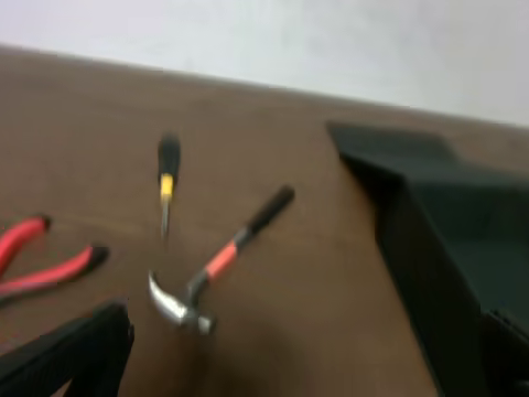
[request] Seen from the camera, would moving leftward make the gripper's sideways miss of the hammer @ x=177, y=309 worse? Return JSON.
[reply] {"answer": "no"}
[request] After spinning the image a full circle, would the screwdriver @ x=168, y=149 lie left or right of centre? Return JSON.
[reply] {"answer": "left"}
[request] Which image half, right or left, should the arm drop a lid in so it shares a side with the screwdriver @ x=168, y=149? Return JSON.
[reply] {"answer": "left"}
